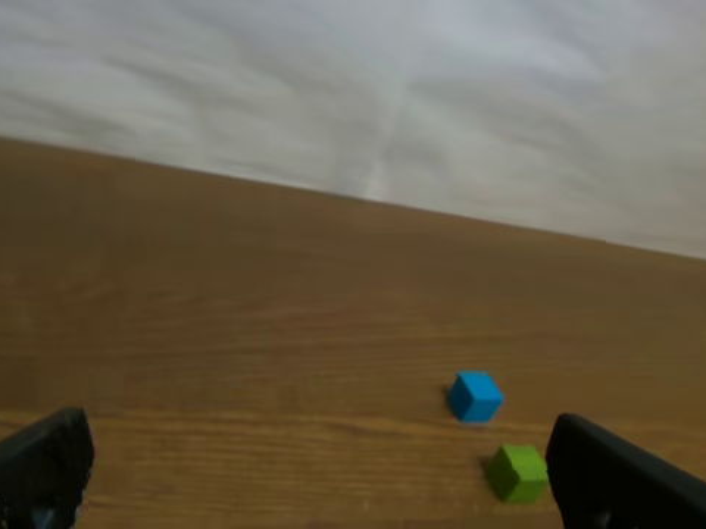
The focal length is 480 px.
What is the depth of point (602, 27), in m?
0.589
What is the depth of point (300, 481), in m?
0.280
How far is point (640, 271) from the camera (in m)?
0.728
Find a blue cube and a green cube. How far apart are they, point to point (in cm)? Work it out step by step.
Blue cube: at (475, 397), depth ≈ 34.9 cm
Green cube: at (518, 476), depth ≈ 29.8 cm
Gap across the image ≈ 3.8 cm
Depth gap = 34.9 - 29.8 = 5.1 cm
Straight-line distance = sqrt(gap across the image^2 + depth gap^2) = sqrt(3.8^2 + 5.1^2) = 6.4 cm
